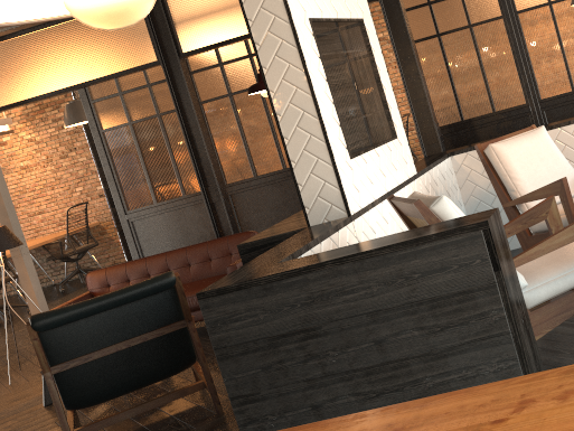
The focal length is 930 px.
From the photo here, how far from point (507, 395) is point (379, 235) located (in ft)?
11.4

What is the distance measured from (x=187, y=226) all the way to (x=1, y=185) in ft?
5.45

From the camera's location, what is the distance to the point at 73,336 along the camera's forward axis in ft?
16.8

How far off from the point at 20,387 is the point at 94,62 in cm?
273

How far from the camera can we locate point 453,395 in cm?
174

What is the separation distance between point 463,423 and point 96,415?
4767 mm

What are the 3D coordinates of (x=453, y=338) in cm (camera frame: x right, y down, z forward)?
(61, 46, 346)

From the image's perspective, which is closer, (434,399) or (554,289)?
(434,399)

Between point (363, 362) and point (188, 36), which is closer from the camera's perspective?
point (363, 362)

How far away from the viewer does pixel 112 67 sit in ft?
28.1

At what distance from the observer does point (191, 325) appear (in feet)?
17.0

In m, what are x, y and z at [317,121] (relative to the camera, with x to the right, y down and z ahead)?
(0.15, -0.47, 4.74)

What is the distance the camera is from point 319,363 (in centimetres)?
368

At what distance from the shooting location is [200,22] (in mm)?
8188

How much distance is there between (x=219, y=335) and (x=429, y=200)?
0.99 meters

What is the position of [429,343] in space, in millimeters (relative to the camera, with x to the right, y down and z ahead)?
(528, 479, 3502)

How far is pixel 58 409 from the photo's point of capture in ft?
16.6

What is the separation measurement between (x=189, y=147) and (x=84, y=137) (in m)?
6.33

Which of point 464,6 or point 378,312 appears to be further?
point 464,6

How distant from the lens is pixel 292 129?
4797 millimetres

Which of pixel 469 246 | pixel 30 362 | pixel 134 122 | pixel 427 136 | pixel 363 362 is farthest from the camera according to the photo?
pixel 134 122

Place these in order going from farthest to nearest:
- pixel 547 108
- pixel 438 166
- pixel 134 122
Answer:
pixel 134 122 → pixel 547 108 → pixel 438 166

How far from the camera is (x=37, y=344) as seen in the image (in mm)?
5028
